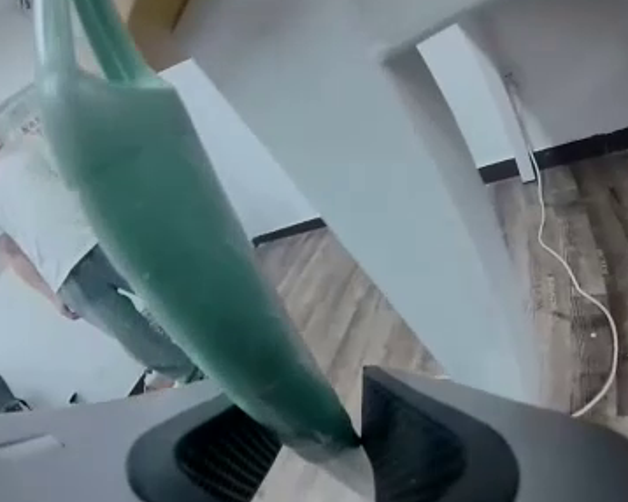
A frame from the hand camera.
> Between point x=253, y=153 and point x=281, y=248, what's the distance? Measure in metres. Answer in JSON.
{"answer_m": 0.73}
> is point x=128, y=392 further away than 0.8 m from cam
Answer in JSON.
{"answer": true}
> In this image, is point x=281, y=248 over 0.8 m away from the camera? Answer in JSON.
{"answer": true}
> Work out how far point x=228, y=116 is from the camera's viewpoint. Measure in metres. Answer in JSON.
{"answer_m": 1.41}
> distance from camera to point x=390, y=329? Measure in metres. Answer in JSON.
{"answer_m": 0.85}
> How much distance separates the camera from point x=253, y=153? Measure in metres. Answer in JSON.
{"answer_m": 1.55}
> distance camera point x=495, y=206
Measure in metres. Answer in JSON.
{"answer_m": 0.89}
